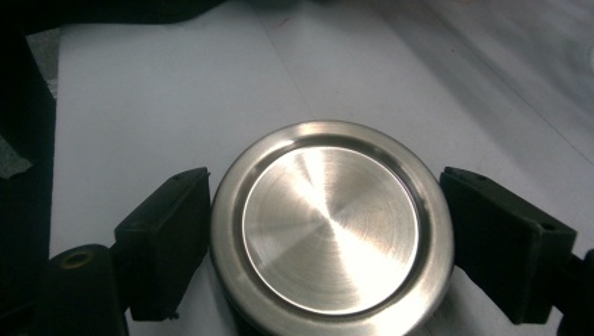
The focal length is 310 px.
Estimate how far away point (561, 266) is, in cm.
6.1
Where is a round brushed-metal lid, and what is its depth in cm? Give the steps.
Pixel: (332, 247)
Endpoints: (212, 228), (450, 228)
Size in pixels = 450 - 212 = 238 px
True size ≈ 6.0 cm
Depth = focal length * true size / size in pixels = 310 * 6.0 / 238 = 7.8 cm
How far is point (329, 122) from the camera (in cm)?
9.2
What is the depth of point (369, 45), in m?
0.157
